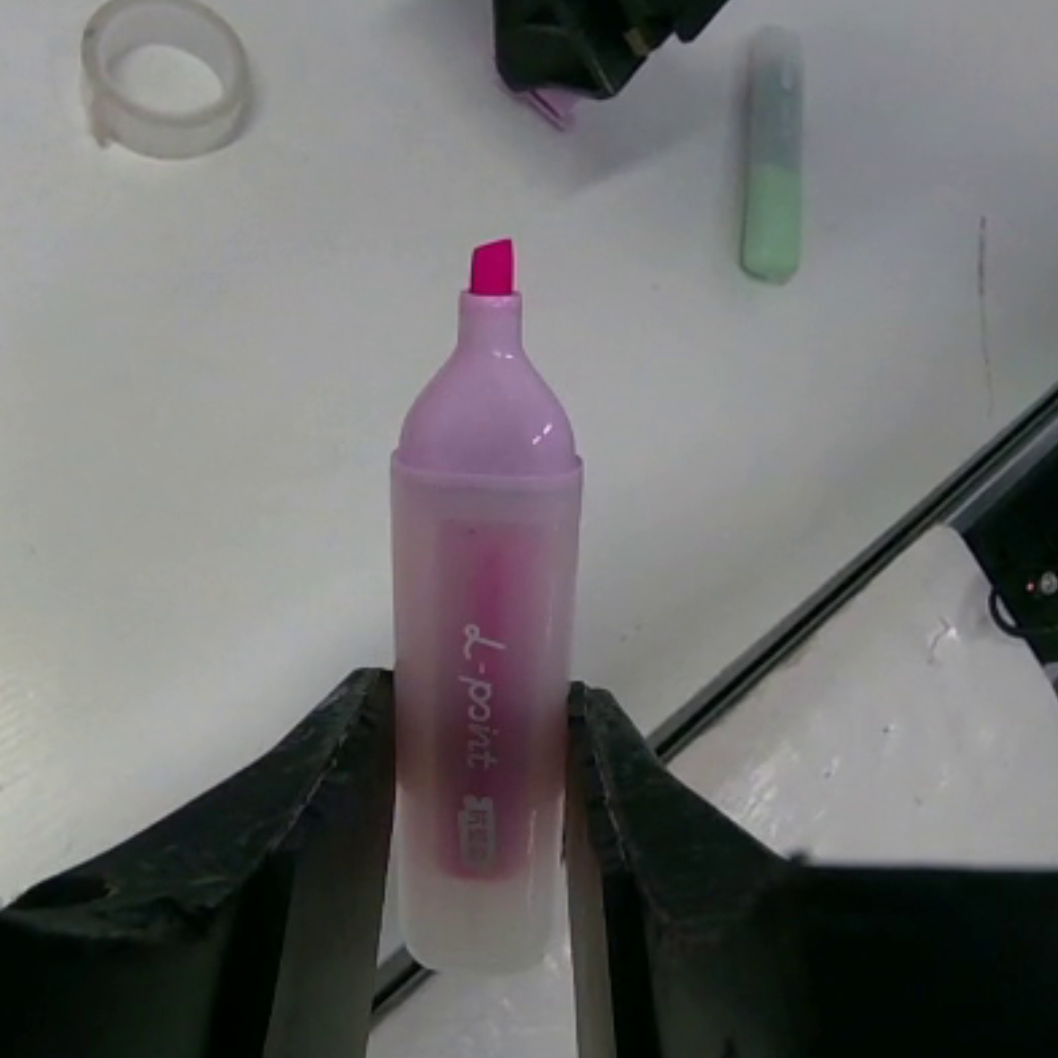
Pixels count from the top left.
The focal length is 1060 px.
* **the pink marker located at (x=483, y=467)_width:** 2cm
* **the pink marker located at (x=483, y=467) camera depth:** 12cm
